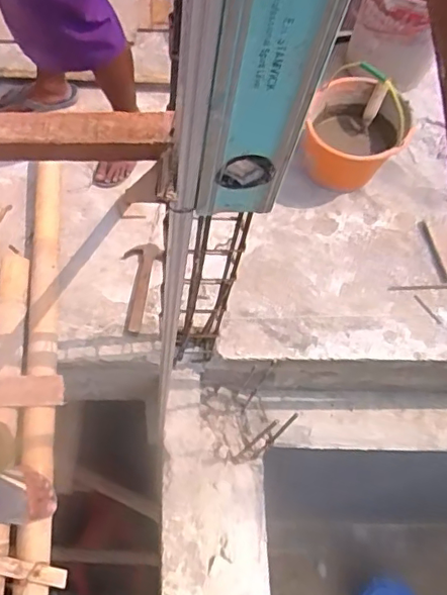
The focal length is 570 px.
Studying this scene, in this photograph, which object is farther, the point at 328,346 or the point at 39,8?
the point at 328,346

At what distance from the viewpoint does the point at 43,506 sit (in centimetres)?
124.6

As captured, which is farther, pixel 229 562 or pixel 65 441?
pixel 65 441

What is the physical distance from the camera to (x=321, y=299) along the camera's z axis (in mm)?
1658

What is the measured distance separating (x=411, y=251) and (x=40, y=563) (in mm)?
1317

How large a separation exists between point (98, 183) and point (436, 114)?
114.0 cm

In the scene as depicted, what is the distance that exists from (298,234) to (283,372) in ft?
1.357

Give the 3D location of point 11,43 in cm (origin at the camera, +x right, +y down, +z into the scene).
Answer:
(-75.6, -90.5, 191.0)

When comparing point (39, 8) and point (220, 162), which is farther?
point (39, 8)

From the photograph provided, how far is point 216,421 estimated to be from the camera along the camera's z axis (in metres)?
1.773

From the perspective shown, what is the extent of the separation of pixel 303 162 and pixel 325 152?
0.267ft

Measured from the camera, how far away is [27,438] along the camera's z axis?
4.266ft

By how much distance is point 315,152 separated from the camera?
1.677 metres

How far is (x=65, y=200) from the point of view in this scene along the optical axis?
5.574ft

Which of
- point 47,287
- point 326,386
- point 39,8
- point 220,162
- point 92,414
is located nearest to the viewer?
point 220,162

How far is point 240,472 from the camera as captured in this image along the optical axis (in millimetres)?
1777

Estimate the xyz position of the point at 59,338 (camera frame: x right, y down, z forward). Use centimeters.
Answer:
(-44.9, 11.3, 149.3)

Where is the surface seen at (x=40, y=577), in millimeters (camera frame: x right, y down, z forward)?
(-399, 608, 1201)

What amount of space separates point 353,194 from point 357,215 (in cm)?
7.7

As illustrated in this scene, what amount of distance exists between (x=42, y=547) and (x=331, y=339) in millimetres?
901

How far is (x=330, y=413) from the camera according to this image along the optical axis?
1.898 m

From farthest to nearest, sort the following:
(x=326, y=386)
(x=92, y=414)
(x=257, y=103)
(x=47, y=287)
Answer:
(x=92, y=414)
(x=326, y=386)
(x=47, y=287)
(x=257, y=103)

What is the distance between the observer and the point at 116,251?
64.56 inches
